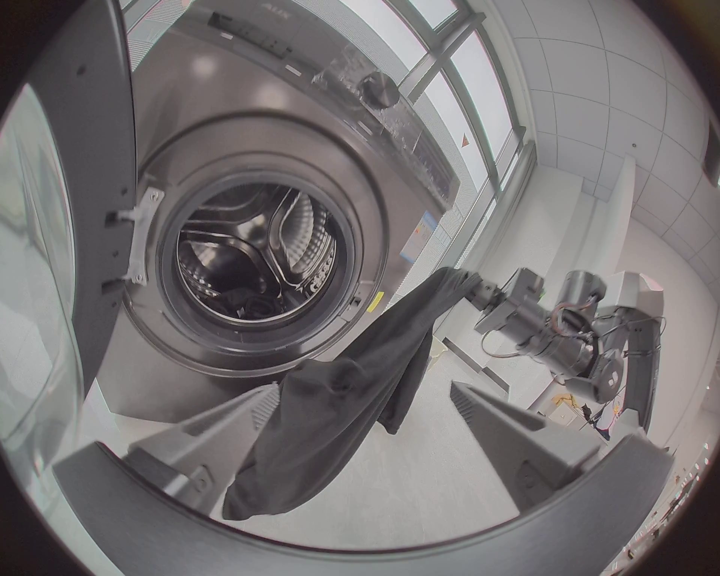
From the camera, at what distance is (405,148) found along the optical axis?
0.898ft

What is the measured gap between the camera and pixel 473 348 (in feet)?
6.900

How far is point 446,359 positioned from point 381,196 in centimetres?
206.3

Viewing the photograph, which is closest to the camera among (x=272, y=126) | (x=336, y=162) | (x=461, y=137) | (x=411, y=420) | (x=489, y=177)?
(x=272, y=126)

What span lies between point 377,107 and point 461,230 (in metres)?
2.084

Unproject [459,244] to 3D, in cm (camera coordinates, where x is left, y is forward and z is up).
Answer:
(-108.8, 196.8, 46.7)

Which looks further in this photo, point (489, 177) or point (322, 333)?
point (489, 177)

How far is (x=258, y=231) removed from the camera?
1.605ft

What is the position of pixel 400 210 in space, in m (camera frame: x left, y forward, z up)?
(-0.077, 0.350, 0.145)

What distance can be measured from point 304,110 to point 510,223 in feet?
8.906

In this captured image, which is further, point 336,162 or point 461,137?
point 461,137

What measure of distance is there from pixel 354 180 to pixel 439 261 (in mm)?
1998

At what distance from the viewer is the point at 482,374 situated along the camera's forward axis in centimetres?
210.4

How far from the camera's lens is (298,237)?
588 millimetres

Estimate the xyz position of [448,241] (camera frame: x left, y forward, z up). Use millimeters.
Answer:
(-963, 1981, 501)

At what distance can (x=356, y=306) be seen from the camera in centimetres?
43.0

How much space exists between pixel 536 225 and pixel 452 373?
202.2cm

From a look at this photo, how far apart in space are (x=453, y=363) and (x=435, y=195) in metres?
2.046

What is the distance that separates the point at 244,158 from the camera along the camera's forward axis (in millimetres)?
191

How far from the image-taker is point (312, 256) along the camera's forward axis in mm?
653

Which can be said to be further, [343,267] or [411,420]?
[411,420]

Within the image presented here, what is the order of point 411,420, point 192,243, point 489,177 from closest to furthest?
point 192,243 → point 411,420 → point 489,177

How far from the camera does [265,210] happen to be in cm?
47.1
